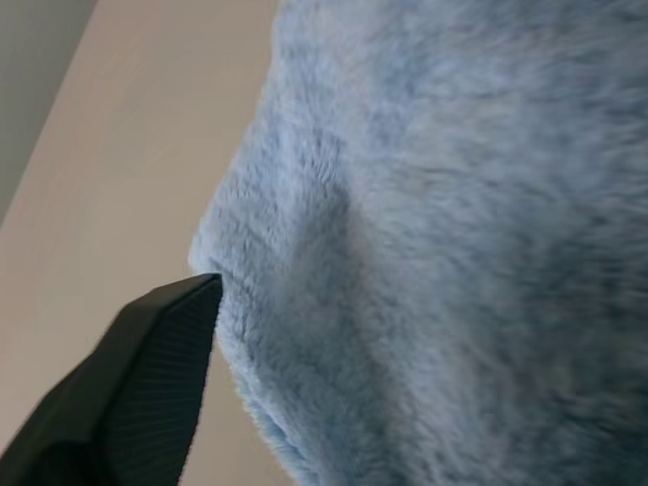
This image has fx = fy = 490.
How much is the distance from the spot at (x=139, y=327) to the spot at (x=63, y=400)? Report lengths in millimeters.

14

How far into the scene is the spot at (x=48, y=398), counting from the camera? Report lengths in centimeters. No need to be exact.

7

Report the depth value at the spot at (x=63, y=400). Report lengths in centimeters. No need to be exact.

7

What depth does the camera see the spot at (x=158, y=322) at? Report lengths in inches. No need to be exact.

3

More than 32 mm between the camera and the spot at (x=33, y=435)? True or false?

True

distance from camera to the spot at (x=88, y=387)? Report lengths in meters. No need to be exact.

0.07

